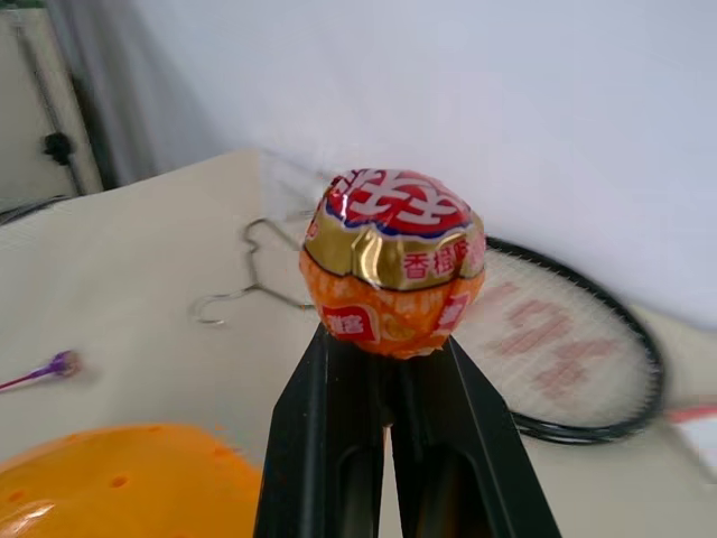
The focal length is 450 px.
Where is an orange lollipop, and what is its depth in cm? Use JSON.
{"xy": [392, 263], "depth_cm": 6.1}
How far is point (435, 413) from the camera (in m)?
0.062
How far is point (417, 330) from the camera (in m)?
0.064
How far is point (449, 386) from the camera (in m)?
0.065
